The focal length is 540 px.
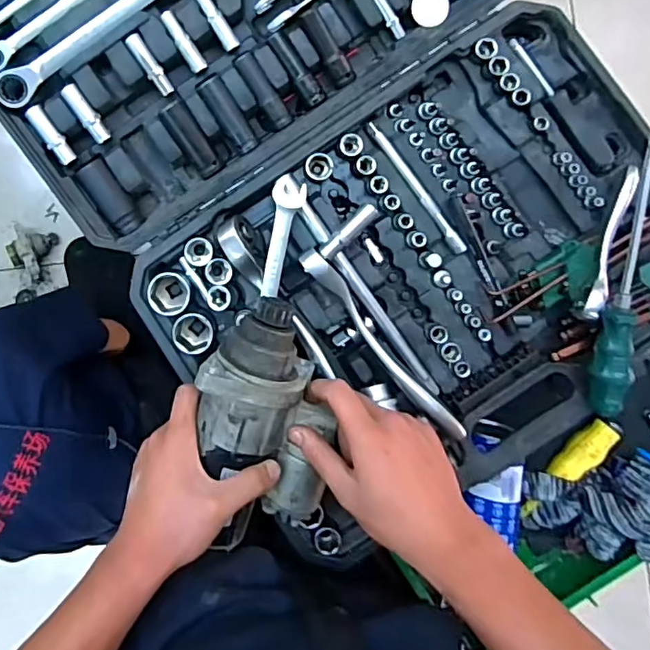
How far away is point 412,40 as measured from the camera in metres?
0.495

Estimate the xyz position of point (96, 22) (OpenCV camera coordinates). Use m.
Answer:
(-0.212, -0.281, 0.430)

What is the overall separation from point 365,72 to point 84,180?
29.6cm

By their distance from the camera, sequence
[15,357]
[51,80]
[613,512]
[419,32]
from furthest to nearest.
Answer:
[15,357]
[613,512]
[419,32]
[51,80]

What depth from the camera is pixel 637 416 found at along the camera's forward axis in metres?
0.703

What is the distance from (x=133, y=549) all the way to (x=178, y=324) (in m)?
0.194

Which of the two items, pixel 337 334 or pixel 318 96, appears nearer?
pixel 318 96

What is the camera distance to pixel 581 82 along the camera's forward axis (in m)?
0.538

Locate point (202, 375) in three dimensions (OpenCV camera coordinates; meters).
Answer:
(-0.099, 0.036, 0.430)

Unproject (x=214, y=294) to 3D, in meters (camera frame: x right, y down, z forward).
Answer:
(-0.110, -0.032, 0.517)

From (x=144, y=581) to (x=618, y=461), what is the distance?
51.7cm

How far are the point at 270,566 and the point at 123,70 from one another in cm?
45.4

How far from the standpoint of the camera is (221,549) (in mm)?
489

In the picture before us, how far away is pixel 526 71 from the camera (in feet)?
1.704

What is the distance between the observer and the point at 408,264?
548 mm

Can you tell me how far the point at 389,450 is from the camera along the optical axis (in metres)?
0.445

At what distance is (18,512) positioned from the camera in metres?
0.848

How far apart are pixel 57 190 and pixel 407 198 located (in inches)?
13.31

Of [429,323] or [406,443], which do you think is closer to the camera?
[406,443]

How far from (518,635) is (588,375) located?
23.6cm

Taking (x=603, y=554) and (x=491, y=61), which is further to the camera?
(x=603, y=554)

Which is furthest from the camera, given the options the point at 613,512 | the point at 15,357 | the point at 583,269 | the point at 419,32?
the point at 15,357

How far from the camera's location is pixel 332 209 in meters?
0.527
